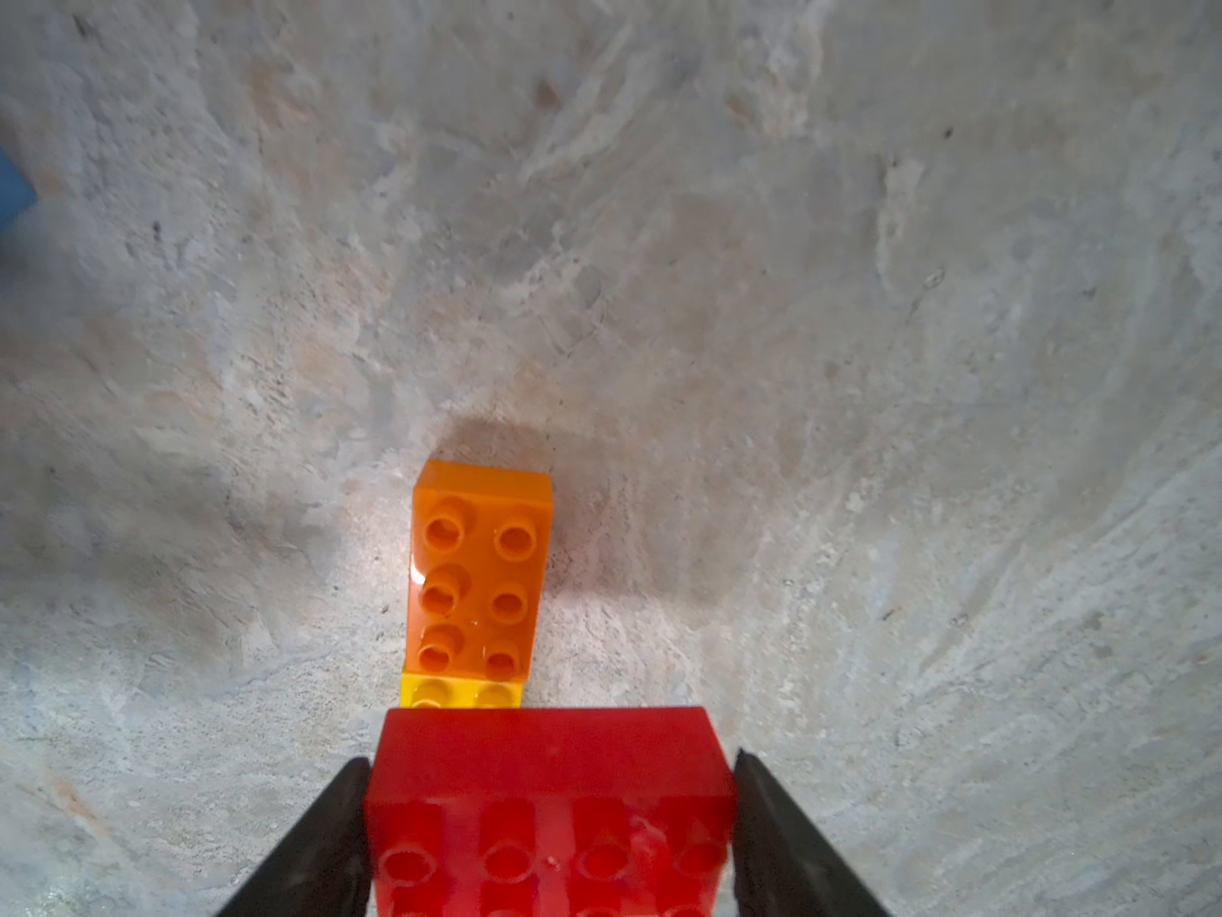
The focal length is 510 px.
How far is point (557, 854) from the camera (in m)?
0.079
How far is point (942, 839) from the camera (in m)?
0.192
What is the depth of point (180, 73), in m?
0.105
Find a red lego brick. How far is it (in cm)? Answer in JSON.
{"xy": [530, 813], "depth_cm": 7.8}
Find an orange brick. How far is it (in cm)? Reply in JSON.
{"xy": [480, 510], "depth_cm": 11.6}
